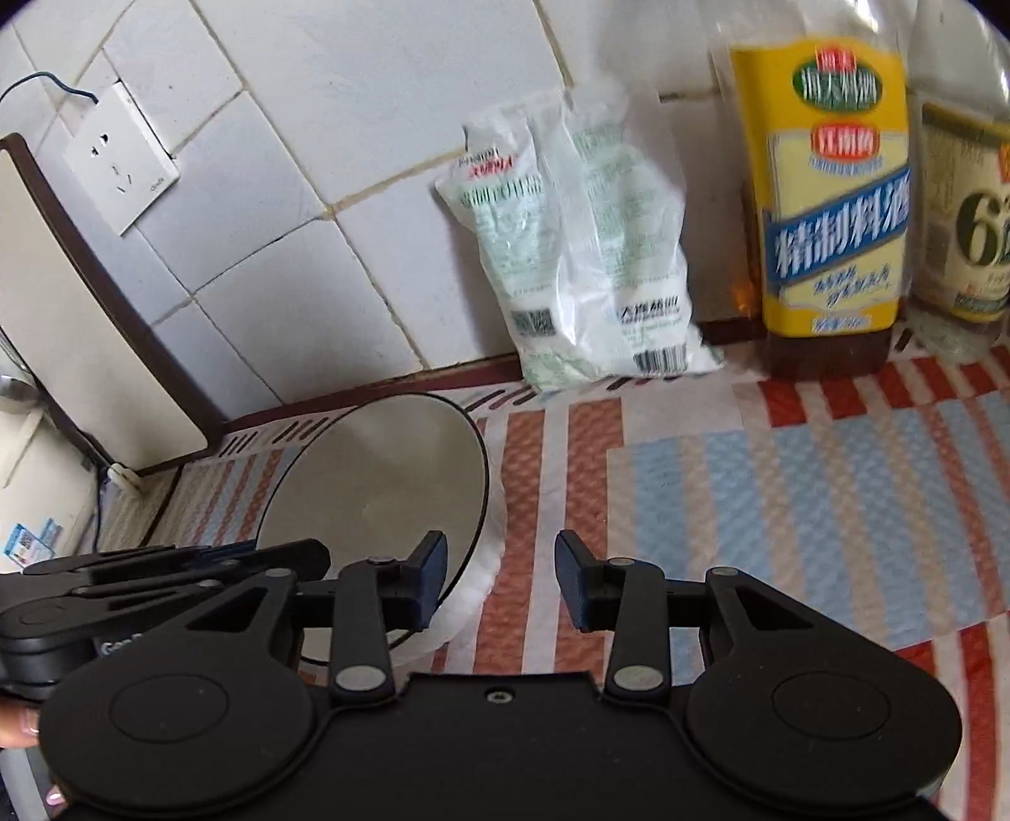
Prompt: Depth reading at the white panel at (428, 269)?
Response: About 268 mm.

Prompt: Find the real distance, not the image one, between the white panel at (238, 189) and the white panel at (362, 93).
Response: About 103 mm.

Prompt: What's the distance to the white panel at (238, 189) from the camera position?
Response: About 227 mm.

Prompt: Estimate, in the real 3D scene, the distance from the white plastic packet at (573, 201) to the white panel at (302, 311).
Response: About 202 mm.

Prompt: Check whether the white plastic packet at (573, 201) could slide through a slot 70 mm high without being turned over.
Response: No.

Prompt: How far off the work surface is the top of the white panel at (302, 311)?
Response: About 118 mm.

